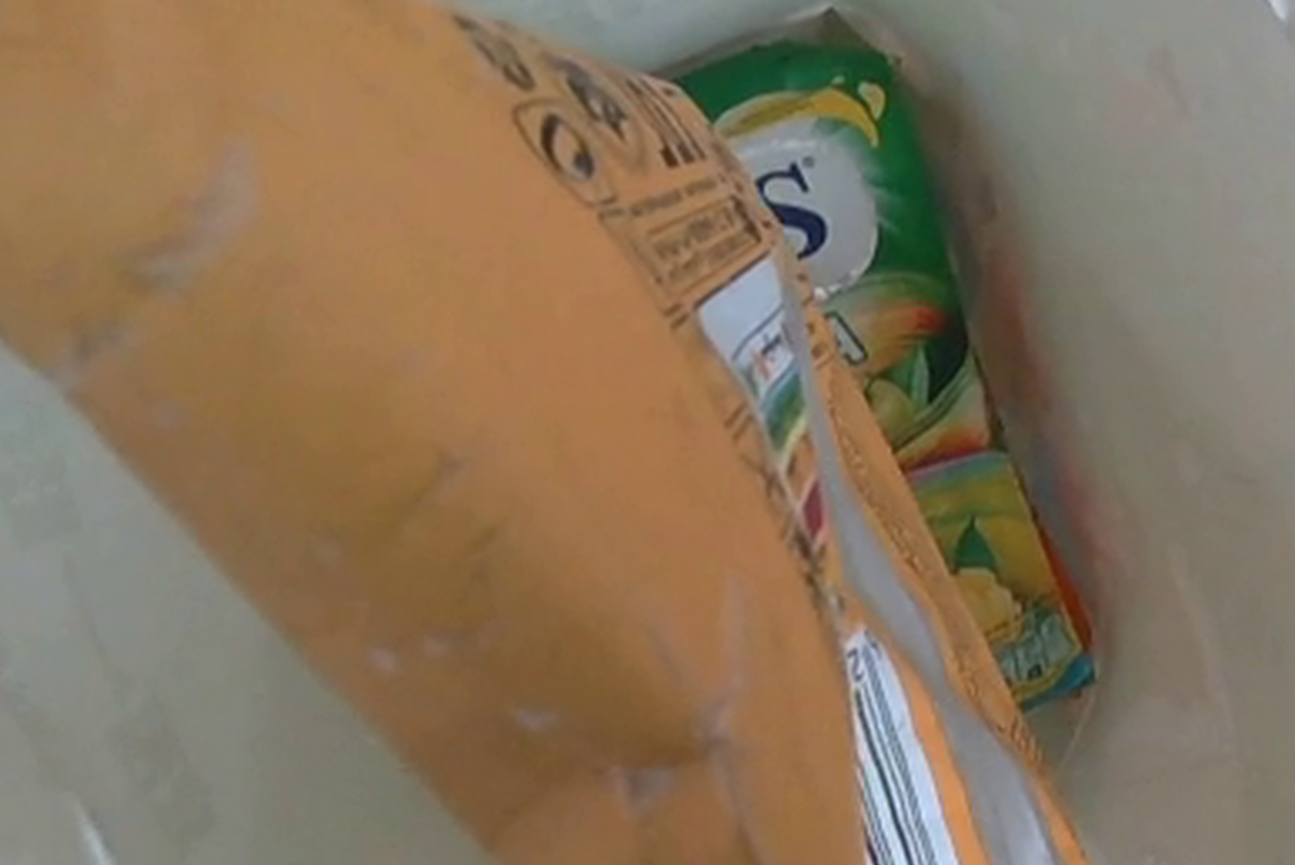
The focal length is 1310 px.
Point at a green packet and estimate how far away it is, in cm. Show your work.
Pixel: (812, 115)
Edge pixels: (771, 45), (1088, 626)
Span in pixels = sqrt((1088 - 771)^2 + (626 - 45)^2) = 662 px
True span ≈ 15.0 cm
Distance from the camera = focal length * true span / span in pixels = 1310 * 15.0 / 662 = 29.7 cm
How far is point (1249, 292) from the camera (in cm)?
18.4
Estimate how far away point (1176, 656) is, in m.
0.261
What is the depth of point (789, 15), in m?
0.285
